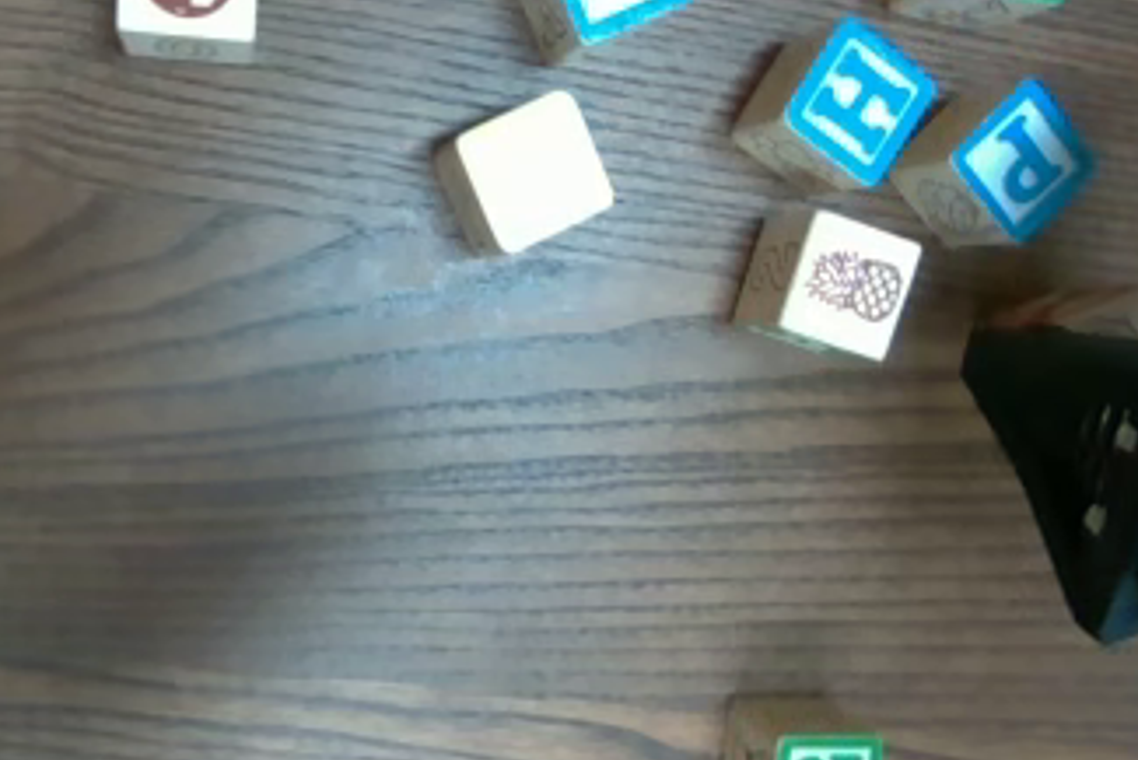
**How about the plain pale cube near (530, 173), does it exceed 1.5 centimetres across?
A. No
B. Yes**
B

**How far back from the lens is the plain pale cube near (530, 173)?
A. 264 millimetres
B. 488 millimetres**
A

